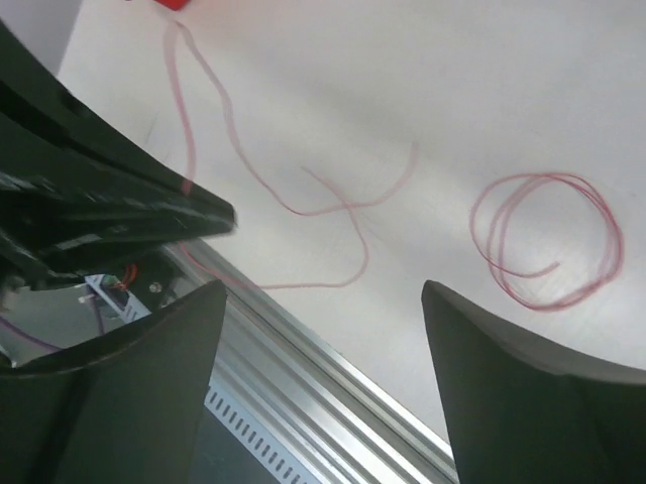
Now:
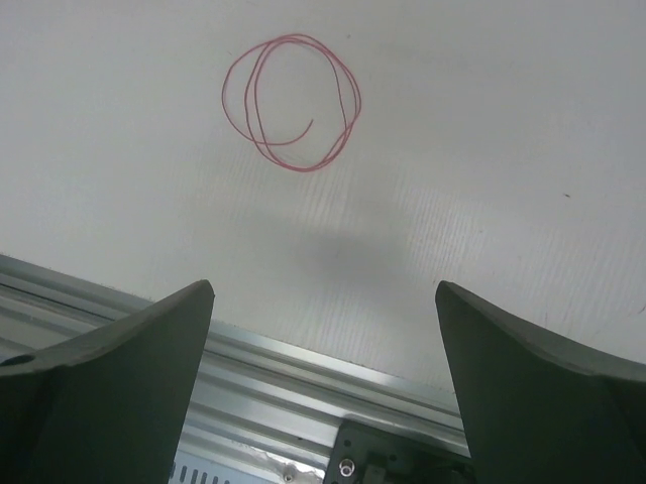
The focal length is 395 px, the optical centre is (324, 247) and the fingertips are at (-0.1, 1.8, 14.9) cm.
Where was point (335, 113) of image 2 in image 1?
[585, 265]
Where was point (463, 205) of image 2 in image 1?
out of view
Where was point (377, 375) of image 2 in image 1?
out of view
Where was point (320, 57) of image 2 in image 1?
[590, 207]
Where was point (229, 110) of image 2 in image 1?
[475, 224]
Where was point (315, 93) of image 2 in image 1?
[571, 238]
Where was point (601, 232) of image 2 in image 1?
out of view
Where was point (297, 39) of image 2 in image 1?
[570, 181]
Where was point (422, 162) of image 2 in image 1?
out of view
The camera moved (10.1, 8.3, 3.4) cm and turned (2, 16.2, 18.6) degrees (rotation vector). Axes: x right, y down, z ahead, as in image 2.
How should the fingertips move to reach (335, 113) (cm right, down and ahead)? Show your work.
Match in image 1: (585, 265)
Lens distortion: small
With the camera's turn undone = (585, 265) rotated by (-2, -16.2, -18.6) degrees = (444, 219)
Disparity in x = 444 - 335 = 109 px
Pixels from centre = 444 - 324 = 120 px
Depth = (focal length * move right - pixels from centre * move ahead) / disparity = (395 * 10.1 - 120 * 3.4) / 109 = (3989.5 - 408) / 109 = 3581.5 / 109 = 32.9 cm
Right of the camera = (x - centre x) * depth / focal length = (335 - 324) * 32.9 / 395 = 0.9 cm
Down from the camera = (y - centre y) * depth / focal length = (113 - 247) * 32.9 / 395 = -11.2 cm
Offset = (right, down, depth) - fingertips = (0.9, -11.2, 32.9) - (-0.1, 1.8, 14.9) = (1.0, -13.0, 18.0) cm
Would the fingertips close on that exact spot? no
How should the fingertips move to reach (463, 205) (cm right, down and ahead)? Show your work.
Match in image 1: out of view, so can't triangulate
Estimated depth ~ 31.5 cm
Right of the camera = (x - centre x) * depth / focal length = (463 - 324) * 31.5 / 395 = 11.1 cm
Down from the camera = (y - centre y) * depth / focal length = (205 - 247) * 31.5 / 395 = -3.3 cm
Offset = (right, down, depth) - fingertips = (11.1, -3.3, 31.5) - (-0.1, 1.8, 14.9) = (11.2, -5.1, 16.6) cm
Would the fingertips close on that exact spot? no
